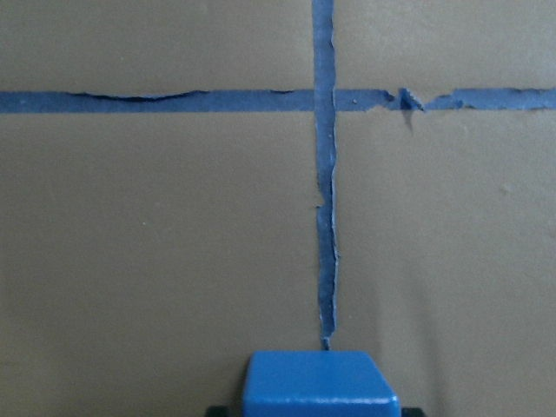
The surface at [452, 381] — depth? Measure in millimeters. 175
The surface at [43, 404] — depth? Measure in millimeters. 172
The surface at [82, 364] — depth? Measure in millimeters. 173
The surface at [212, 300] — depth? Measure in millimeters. 175
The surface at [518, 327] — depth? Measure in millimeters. 176
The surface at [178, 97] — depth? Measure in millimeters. 180
